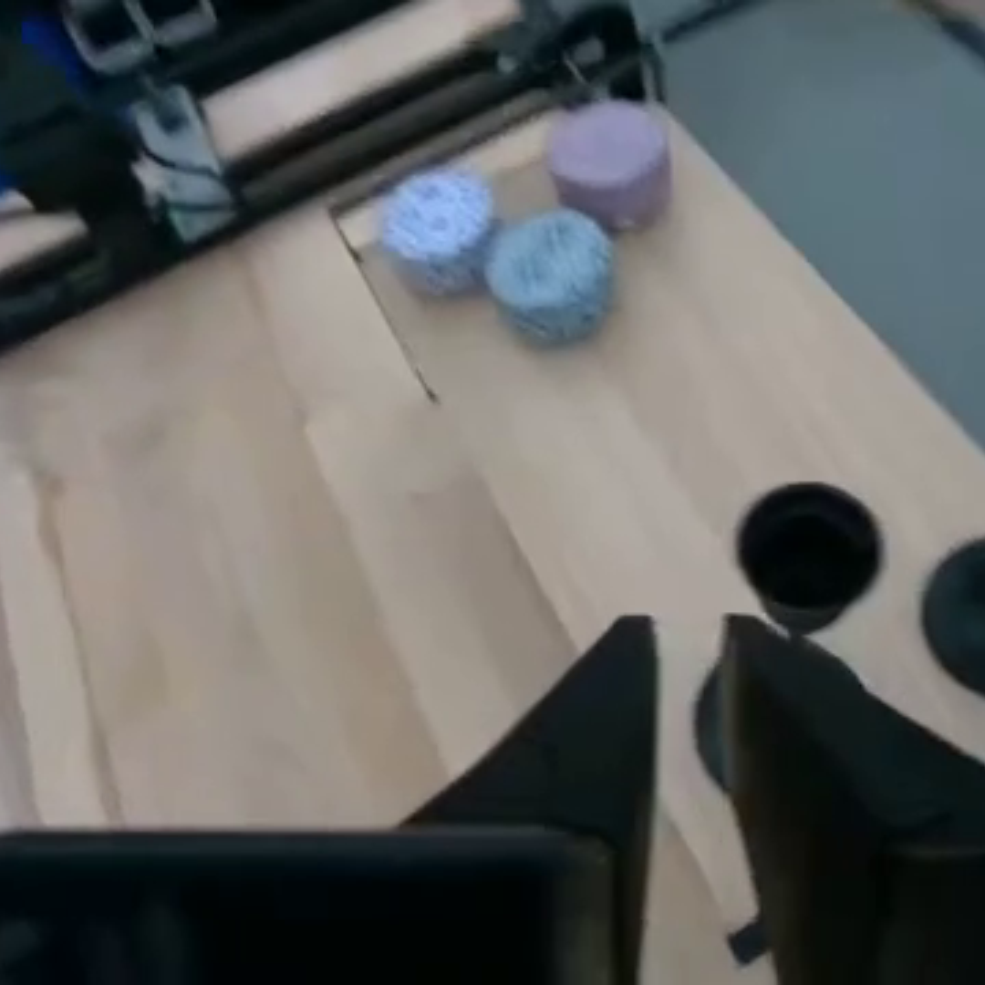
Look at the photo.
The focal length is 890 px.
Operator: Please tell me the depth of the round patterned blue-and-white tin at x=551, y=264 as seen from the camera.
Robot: It's about 41.8 centimetres away.
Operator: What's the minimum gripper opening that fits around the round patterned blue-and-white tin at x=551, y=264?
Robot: Maybe 6.0 centimetres.
